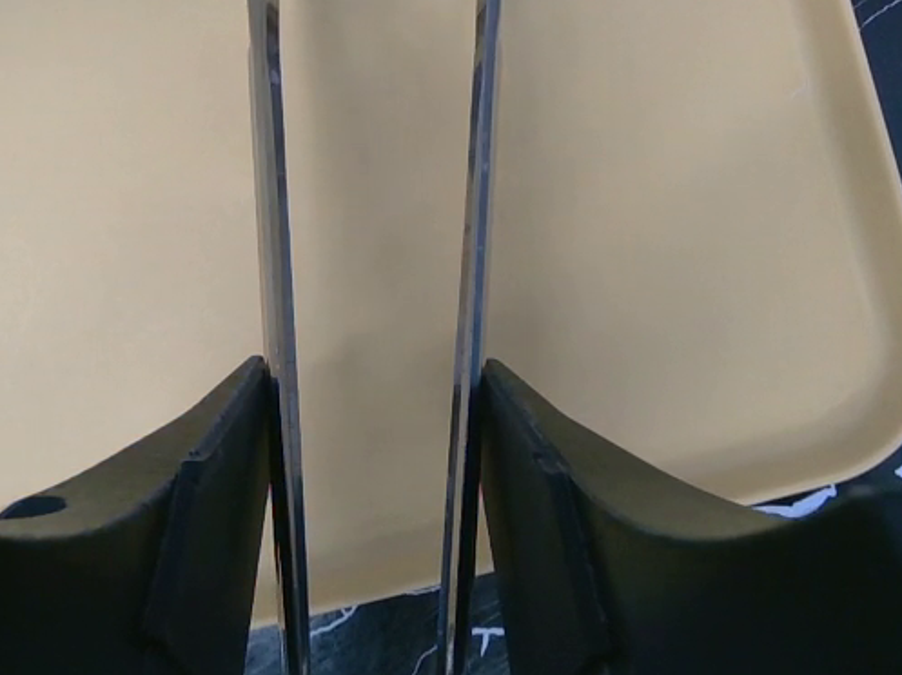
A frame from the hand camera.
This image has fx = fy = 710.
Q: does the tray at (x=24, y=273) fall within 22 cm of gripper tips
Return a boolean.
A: true
